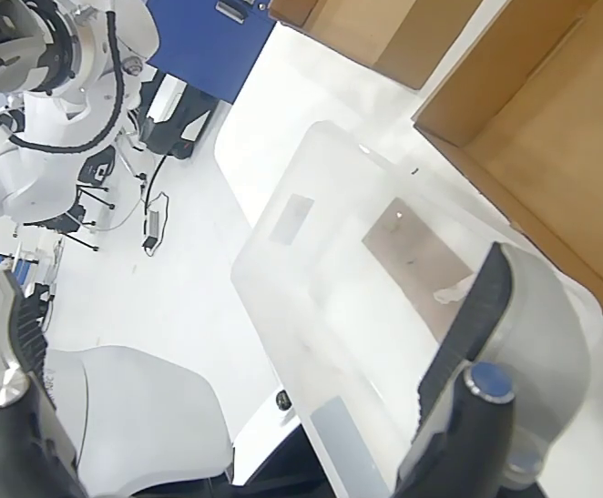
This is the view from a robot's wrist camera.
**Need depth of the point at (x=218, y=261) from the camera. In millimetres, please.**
2298 millimetres from the camera.

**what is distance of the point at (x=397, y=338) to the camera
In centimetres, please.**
I'd estimate 41.3 centimetres.

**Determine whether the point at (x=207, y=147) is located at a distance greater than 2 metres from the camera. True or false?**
True.

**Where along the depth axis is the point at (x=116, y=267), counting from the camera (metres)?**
3.438 metres, roughly.

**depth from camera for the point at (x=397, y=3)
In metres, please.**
0.528 metres from the camera.

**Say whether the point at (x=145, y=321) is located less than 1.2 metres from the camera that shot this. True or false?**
False.

